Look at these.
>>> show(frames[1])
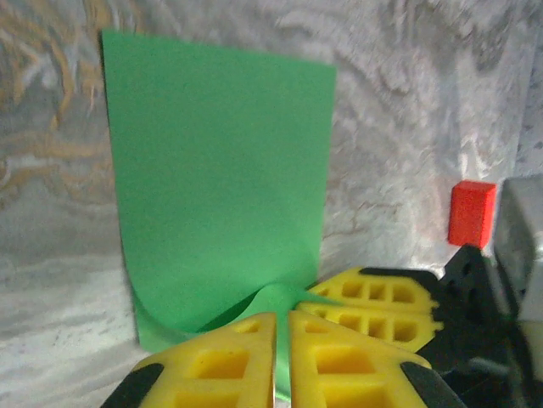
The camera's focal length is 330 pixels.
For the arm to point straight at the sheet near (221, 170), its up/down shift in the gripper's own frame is 1.1 inches up.
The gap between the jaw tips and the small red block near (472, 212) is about 11.0 inches.
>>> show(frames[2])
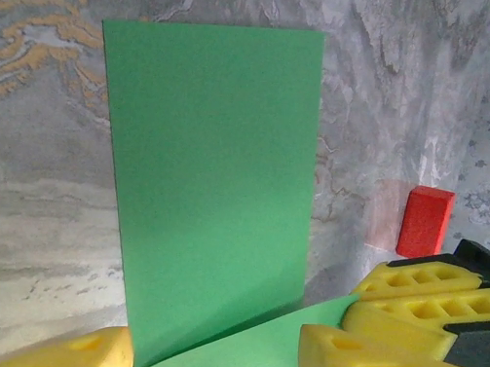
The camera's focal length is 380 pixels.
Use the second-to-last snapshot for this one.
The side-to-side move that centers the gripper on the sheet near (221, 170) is 0.9 inches left.
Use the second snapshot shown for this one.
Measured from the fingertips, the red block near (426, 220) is 11.5 inches away.
